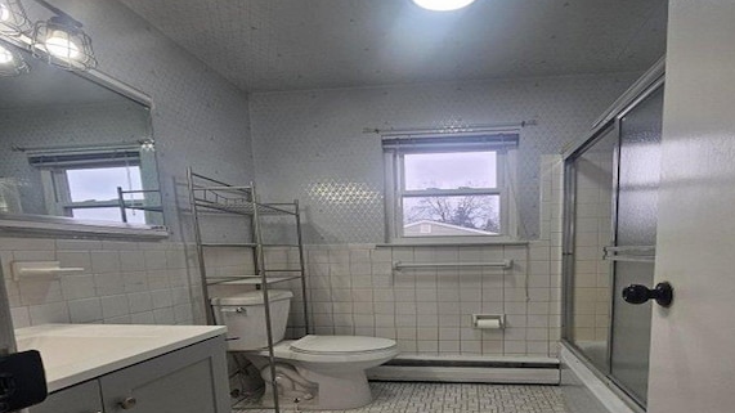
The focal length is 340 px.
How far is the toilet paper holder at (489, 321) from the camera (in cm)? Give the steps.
Opposite edges: (472, 322), (505, 322)
Physical size ≈ 22.4 cm
Apparent size = 505 − 472 = 33 px
Depth = focal length × physical size / apparent size = 340 × 22.4 / 33 = 230.8 cm
